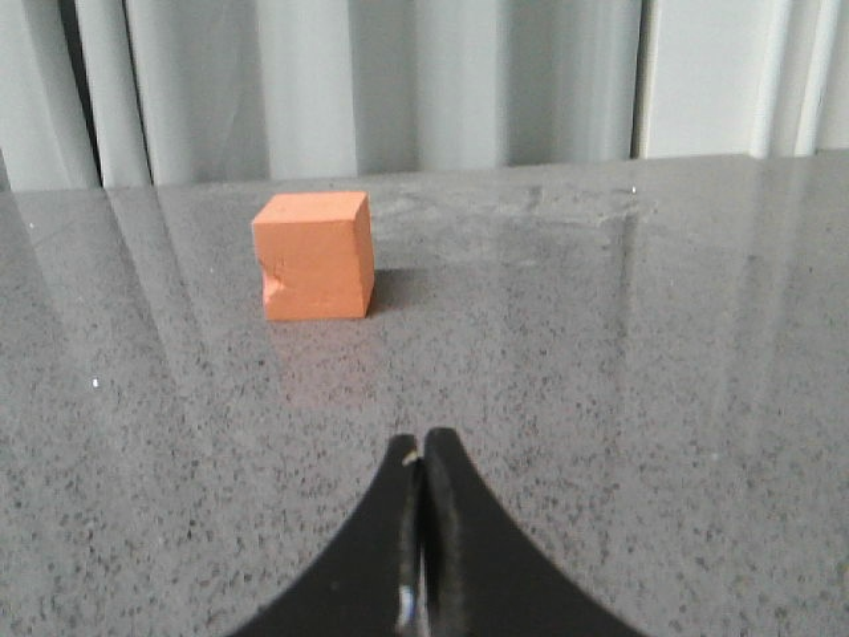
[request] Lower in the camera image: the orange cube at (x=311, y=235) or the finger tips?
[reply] the finger tips
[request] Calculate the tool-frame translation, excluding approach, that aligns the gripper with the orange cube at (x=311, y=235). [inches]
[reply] left 2.6 inches; down 0.9 inches
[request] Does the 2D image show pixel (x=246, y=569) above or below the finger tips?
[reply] below
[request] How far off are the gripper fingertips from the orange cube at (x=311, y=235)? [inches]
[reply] 10.7 inches
